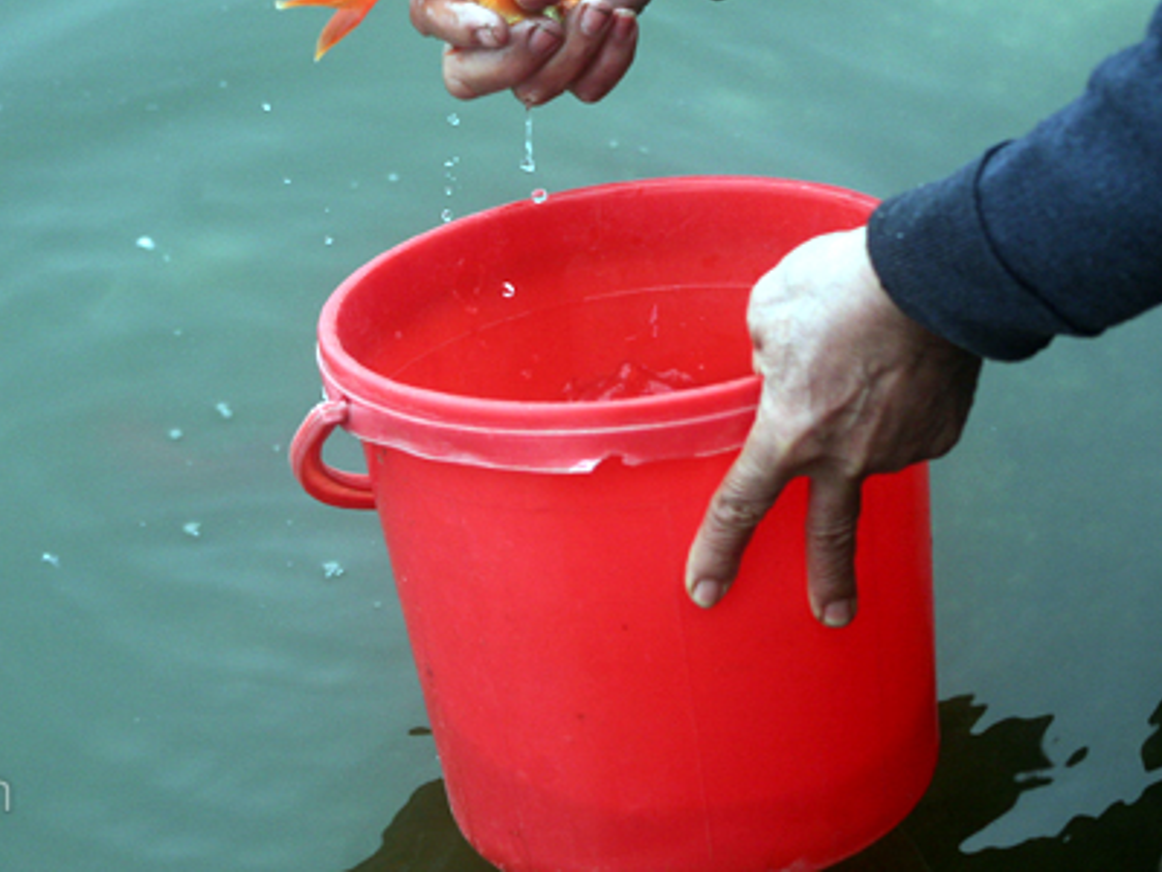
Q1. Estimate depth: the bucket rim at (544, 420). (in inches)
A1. In this image, the depth of the bucket rim at (544, 420) is roughly 41.3 inches.

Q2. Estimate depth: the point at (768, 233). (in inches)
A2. In this image, the depth of the point at (768, 233) is roughly 49.5 inches.

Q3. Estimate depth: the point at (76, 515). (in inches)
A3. In this image, the depth of the point at (76, 515) is roughly 59.9 inches.

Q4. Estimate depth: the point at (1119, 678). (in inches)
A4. In this image, the depth of the point at (1119, 678) is roughly 51.5 inches.

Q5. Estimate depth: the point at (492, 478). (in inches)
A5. In this image, the depth of the point at (492, 478) is roughly 42.6 inches.

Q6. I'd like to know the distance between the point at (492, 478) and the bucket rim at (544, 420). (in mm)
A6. The estimated distance from the bucket rim at (544, 420) to the point at (492, 478) is 49 millimeters.

